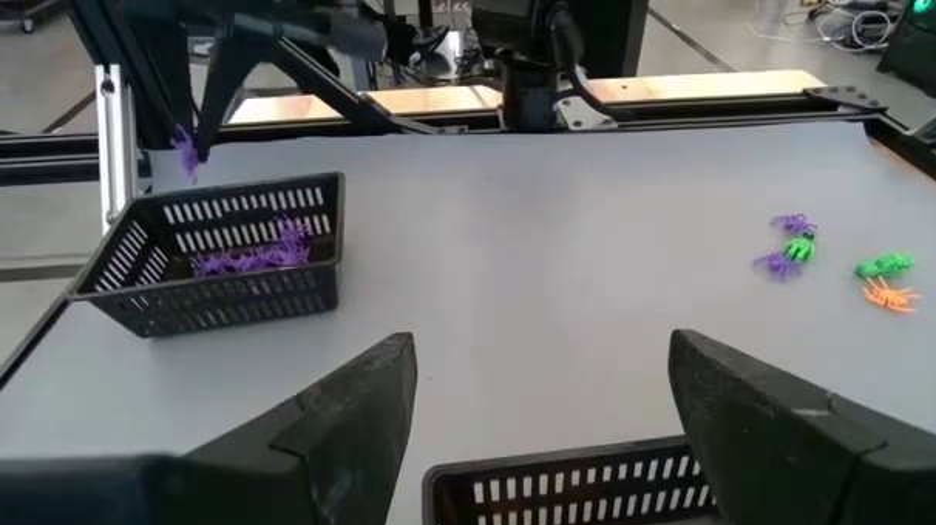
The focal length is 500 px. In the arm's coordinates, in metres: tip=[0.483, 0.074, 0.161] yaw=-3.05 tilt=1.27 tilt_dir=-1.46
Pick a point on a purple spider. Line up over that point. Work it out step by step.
Purple spider: pixel (794, 223)
Where the gripper would land: below the picture
Gap right in the picture ~ 0.225 m
Gap up in the picture ~ 0.269 m
Picture right, in the arm's axes = (cos(yaw), sin(yaw)) = (cos(-3.05), sin(-3.05)) = (-0.996, -0.091)
Picture up, in the arm's axes = (-sin(yaw), cos(yaw)) = (0.091, -0.996)
Move = gap right * picture right + gap up * picture up = 0.225 * (-0.996, -0.091) + 0.269 * (0.091, -0.996) = (-0.200, -0.288) m
Goal = tip + move = (0.483, 0.074) + (-0.200, -0.288) = (0.283, -0.214) m
Length of the move = sqrt((-0.200)**2 + (-0.288)**2) = 0.351 m
Lined up before moving (within 0.02 m)? 0.351 >= 0.02, so no
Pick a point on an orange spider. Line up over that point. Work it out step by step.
Orange spider: pixel (890, 298)
Where the gripper would land: below the picture
Gap right in the picture ~ 0.254 m
Gap up in the picture ~ 0.185 m
Picture right, in the arm's axes = (cos(yaw), sin(yaw)) = (cos(-3.05), sin(-3.05)) = (-0.996, -0.091)
Picture up, in the arm's axes = (-sin(yaw), cos(yaw)) = (0.091, -0.996)
Move = gap right * picture right + gap up * picture up = 0.254 * (-0.996, -0.091) + 0.185 * (0.091, -0.996) = (-0.236, -0.207) m
Goal = tip + move = (0.483, 0.074) + (-0.236, -0.207) = (0.247, -0.133) m
Length of the move = sqrt((-0.236)**2 + (-0.207)**2) = 0.314 m
Lined up before moving (within 0.02 m)? 0.314 >= 0.02, so no
